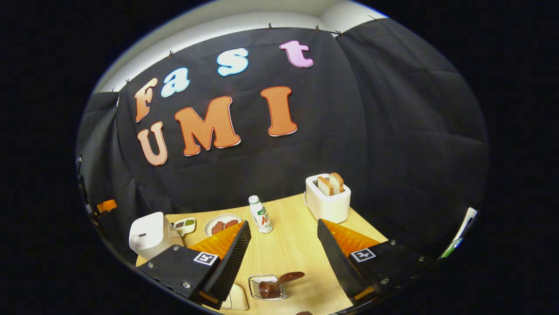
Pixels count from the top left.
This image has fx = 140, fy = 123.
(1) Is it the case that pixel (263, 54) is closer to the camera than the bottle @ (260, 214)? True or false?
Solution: false
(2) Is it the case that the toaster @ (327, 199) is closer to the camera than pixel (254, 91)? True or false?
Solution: true
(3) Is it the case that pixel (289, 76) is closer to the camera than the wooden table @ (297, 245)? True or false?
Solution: false
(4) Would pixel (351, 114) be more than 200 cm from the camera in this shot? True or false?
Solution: false
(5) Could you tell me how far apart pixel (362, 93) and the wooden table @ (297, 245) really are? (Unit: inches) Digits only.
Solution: 39.1
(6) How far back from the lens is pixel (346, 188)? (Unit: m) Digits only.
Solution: 0.442
